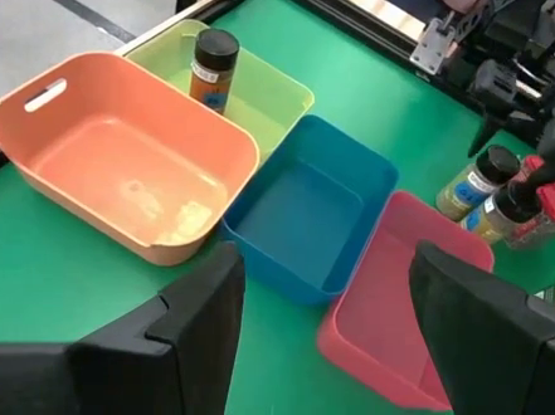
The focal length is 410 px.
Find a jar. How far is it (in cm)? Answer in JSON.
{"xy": [490, 171], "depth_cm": 45.7}
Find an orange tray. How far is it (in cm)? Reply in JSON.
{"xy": [117, 146], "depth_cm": 43.6}
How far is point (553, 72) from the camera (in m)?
2.656
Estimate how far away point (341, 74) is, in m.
0.637
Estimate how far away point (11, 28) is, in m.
1.606
